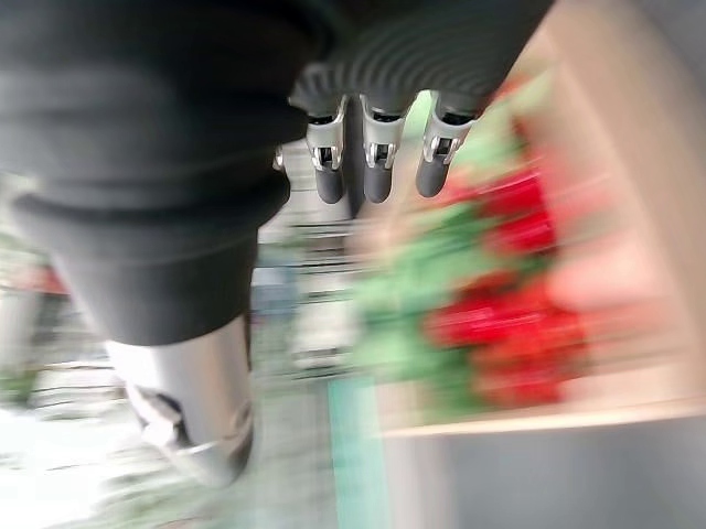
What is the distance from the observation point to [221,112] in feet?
0.159

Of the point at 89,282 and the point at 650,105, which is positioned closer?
the point at 89,282

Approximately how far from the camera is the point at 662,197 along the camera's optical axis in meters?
0.200

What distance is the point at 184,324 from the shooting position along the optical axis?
8.1 centimetres

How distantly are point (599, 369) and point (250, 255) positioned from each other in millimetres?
239

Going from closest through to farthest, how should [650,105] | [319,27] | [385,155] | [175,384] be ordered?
[319,27] < [175,384] < [385,155] < [650,105]

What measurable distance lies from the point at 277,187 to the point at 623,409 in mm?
242

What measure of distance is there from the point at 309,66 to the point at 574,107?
260 mm

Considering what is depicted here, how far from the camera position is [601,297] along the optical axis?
22.0cm

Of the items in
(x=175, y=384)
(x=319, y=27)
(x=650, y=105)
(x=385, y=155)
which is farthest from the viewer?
(x=650, y=105)

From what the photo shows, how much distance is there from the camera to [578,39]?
25.4 cm

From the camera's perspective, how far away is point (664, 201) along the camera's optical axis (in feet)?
0.654

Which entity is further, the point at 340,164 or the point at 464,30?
the point at 340,164

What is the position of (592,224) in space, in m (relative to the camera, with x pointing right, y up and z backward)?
(0.168, 0.037, -0.229)

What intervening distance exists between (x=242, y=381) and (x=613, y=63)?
0.313m

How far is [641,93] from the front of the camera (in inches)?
8.85

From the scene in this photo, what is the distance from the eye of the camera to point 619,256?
210mm

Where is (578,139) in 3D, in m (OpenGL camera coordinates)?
(0.166, 0.098, -0.240)

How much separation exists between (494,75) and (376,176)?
0.091 m

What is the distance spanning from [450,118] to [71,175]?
10.7 cm

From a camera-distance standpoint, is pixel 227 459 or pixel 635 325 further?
pixel 635 325

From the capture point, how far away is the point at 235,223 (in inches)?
2.46

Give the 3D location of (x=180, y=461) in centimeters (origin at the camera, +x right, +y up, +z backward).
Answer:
(-5.3, -6.1, -11.9)
